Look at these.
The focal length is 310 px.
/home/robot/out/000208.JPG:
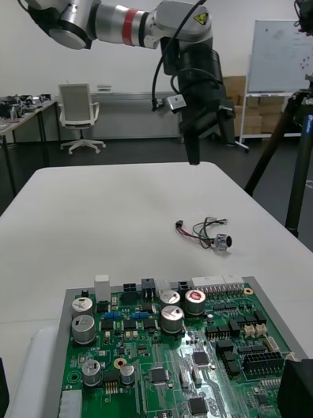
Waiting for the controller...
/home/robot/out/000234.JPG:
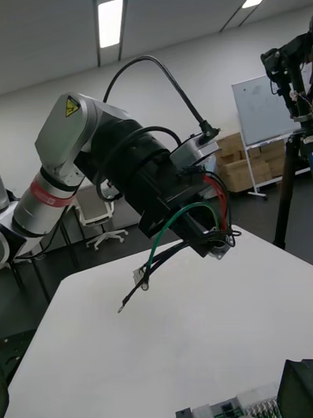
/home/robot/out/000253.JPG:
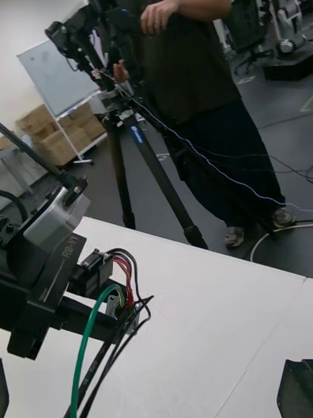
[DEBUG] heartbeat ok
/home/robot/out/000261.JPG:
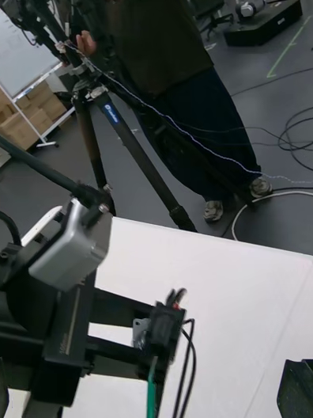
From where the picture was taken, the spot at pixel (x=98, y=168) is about 1.13 metres away.
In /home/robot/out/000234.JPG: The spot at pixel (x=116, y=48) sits 4.62 metres from the camera.
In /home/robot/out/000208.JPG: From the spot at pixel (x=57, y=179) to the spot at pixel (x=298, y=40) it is 4.40 metres.
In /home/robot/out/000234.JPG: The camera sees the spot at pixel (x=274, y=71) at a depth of 1.08 metres.
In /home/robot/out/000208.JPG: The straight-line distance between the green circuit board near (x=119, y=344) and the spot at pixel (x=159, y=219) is 0.57 metres.
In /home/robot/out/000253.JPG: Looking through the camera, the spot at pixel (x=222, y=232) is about 1.98 metres away.
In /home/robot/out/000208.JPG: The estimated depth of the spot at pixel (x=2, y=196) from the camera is 2.85 metres.
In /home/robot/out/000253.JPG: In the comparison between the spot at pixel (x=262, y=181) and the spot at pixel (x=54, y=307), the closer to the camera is the spot at pixel (x=54, y=307).
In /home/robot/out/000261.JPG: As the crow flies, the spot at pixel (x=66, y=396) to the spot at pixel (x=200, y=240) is 0.49 metres.
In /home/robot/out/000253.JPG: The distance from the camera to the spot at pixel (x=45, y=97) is 4.20 metres.
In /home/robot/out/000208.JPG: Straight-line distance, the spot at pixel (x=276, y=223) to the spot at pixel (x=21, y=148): 4.66 metres.
